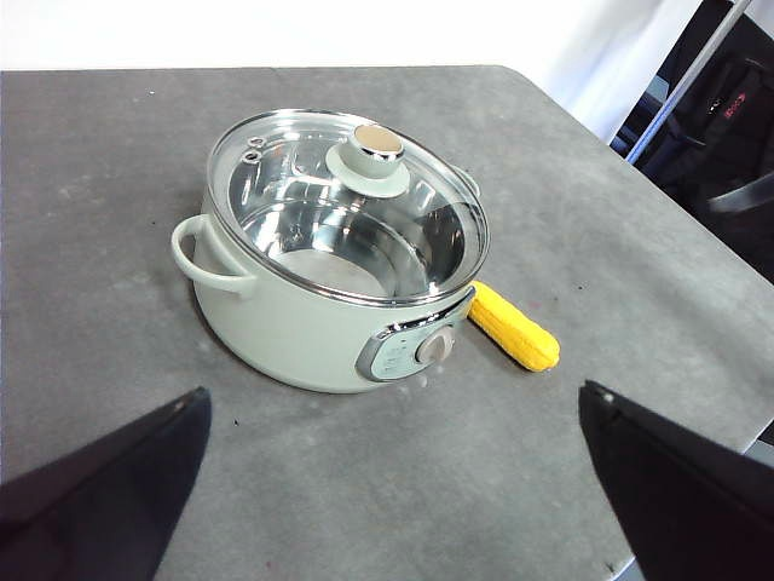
- A person facing toward the camera: which side of the lid is the yellow ridged corn cob on for them, right or left?
= left
- If this photo were printed on thin paper and viewed through the back against a light, would the lid appear to the right or left of the yellow ridged corn cob?
= right
- Cropping away the lower part of the picture bit by bit, which of the knob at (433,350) or the lid is the last to remain?
= the lid
- Cropping slivers off the image's upper edge, which object is lost sooner, the knob or the lid?
= the lid
